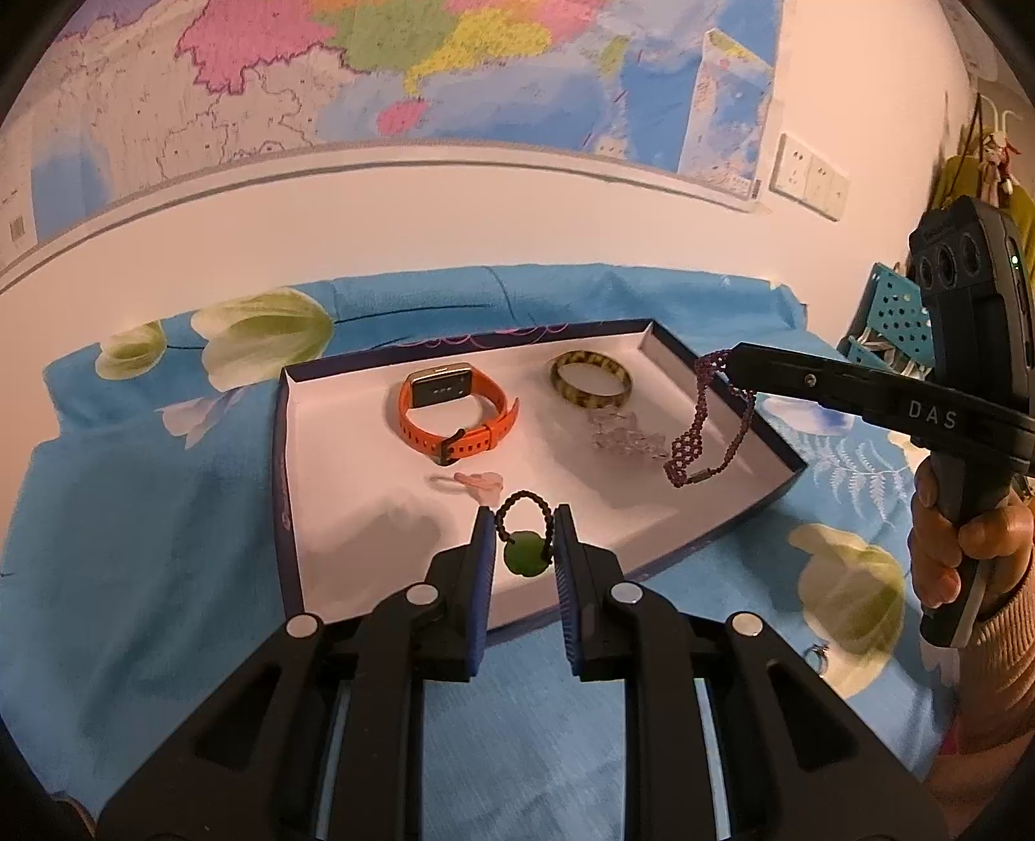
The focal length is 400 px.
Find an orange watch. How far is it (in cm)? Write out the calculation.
Location: (433, 387)
Opposite edges: (407, 377), (494, 447)
Apparent span = √((494 − 407)² + (447 − 377)²) = 112 px
Physical span ≈ 6.8 cm
Depth = focal length × physical span / apparent span = 400 × 6.8 / 112 = 24.3 cm
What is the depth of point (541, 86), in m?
0.24
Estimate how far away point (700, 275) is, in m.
0.43
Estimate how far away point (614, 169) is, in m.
0.31
